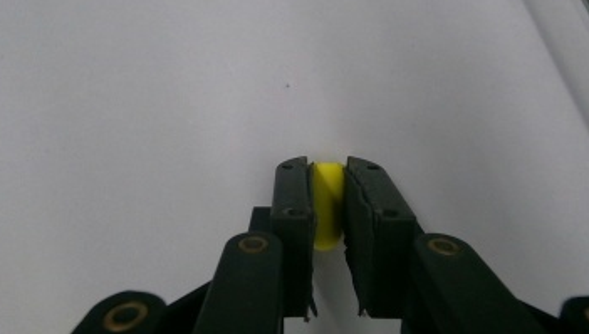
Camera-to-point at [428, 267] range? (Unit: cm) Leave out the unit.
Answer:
5.9
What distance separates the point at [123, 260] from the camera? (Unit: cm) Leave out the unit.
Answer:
11.1
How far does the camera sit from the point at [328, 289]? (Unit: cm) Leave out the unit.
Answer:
10.9
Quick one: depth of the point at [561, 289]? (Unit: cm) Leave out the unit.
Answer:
10.7
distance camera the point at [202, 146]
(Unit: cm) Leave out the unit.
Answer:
11.5
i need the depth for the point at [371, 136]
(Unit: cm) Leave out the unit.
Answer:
11.5
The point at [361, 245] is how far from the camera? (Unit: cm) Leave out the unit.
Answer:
7.6
